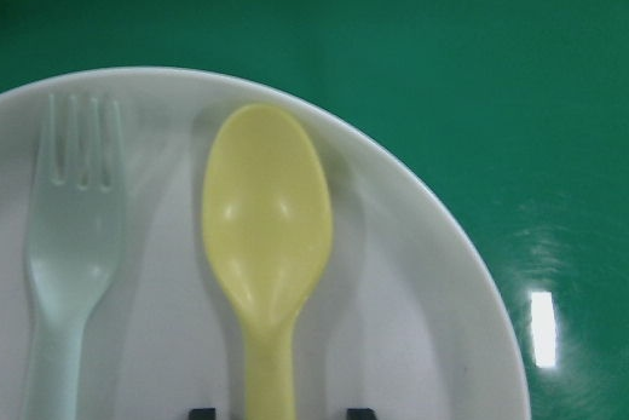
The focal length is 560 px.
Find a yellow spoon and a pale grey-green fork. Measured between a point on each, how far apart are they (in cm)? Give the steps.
Yellow spoon: pixel (265, 220), depth ≈ 14.3 cm
Pale grey-green fork: pixel (74, 234), depth ≈ 14.7 cm
Offset across the image ≈ 5.0 cm
Depth offset = 14.7 - 14.3 = 0.4 cm
Straight-line distance = √(offset across the image² + depth offset²) = √(5.0² + 0.4²) = 5.0 cm
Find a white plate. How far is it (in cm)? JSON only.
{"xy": [398, 328], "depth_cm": 15.0}
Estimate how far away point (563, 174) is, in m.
0.156
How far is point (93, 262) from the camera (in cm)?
14.7
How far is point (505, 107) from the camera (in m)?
0.156
